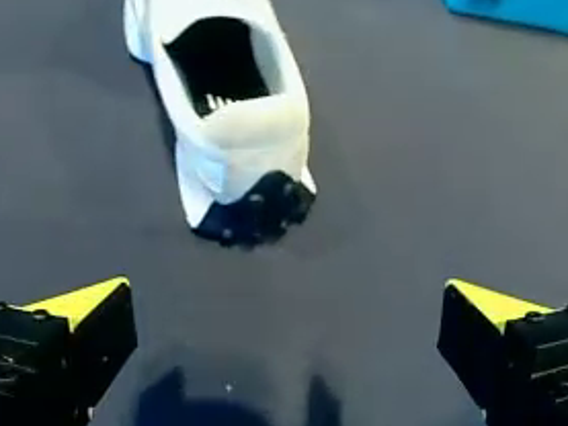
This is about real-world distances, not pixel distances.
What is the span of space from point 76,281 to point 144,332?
5.9cm

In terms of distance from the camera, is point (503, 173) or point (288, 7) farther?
point (288, 7)

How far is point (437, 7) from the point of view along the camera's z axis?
428 mm

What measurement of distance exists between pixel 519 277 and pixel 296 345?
189 mm

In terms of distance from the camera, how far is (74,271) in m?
0.276

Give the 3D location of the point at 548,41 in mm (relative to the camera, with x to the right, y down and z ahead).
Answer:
(336, -200, 439)

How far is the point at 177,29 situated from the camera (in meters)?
0.229

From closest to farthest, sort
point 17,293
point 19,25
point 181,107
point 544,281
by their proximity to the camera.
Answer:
point 181,107, point 17,293, point 544,281, point 19,25

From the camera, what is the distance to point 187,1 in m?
0.233

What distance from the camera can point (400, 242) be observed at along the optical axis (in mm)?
317

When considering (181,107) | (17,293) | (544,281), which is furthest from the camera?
(544,281)

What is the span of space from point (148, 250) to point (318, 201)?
128 millimetres

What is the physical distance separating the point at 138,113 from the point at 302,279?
183 mm

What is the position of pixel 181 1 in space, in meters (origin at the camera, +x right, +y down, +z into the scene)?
(-0.064, -0.127, 0.234)

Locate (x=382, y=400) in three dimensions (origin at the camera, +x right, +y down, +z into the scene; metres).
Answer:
(0.065, 0.131, 0.271)

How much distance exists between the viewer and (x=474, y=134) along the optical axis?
365 millimetres

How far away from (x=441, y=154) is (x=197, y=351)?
250mm

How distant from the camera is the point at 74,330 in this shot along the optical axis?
0.091 meters

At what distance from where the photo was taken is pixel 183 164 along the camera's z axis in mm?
295

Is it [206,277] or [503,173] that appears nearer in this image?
[206,277]

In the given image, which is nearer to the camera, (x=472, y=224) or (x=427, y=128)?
(x=472, y=224)

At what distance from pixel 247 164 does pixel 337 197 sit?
0.117 meters

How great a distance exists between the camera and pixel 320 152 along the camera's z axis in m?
0.338
